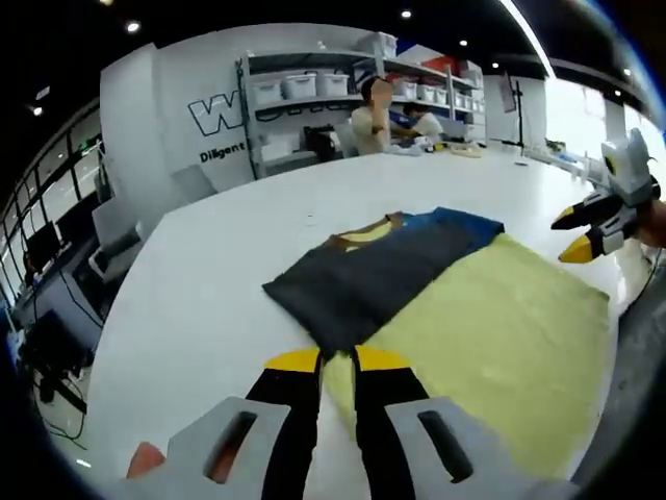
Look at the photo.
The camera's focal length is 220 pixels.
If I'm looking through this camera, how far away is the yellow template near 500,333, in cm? approx. 16.7 cm
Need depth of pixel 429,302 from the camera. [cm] approx. 22.3 cm
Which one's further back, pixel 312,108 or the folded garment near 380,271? pixel 312,108
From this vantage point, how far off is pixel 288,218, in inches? approx. 18.7 in
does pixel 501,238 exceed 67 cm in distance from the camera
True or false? false
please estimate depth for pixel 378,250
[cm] approx. 30.9 cm
